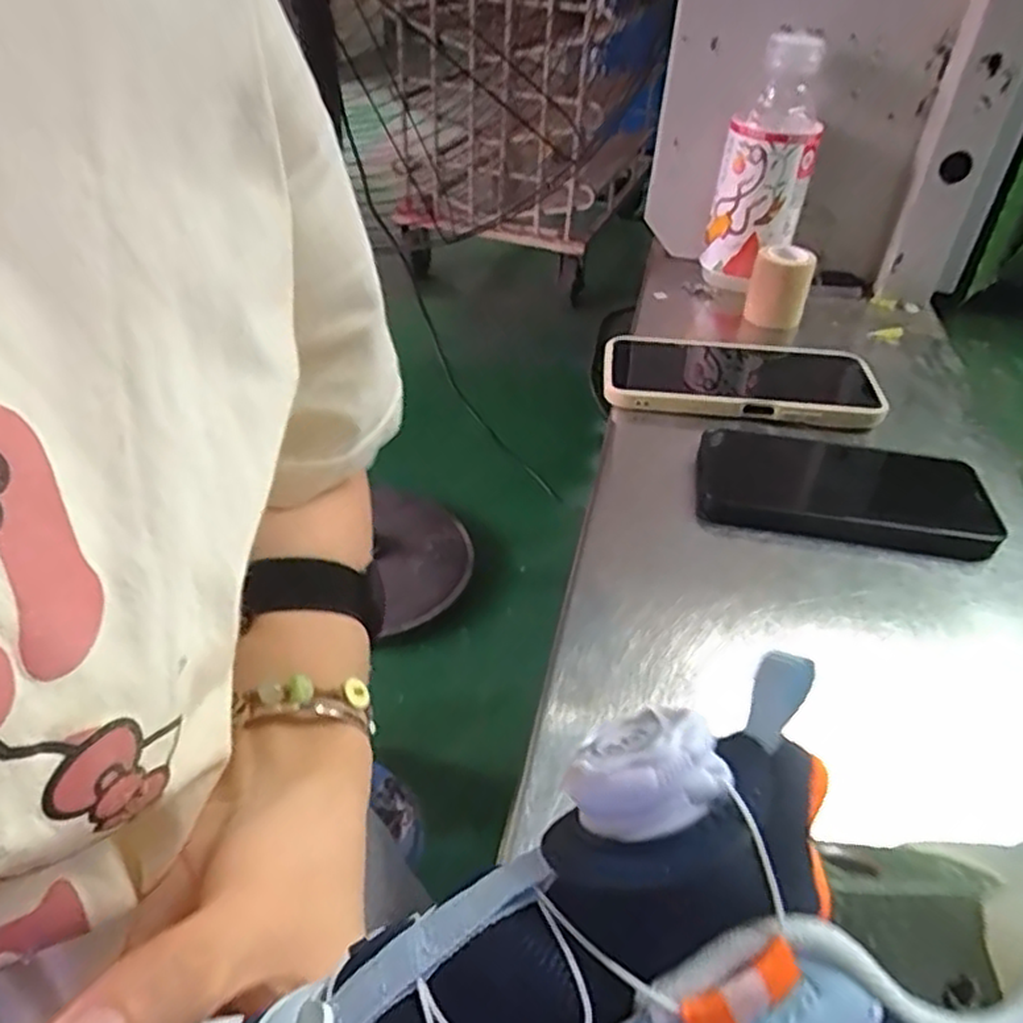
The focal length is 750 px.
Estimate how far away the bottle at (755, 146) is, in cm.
56.4
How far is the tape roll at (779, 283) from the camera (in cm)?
57.0
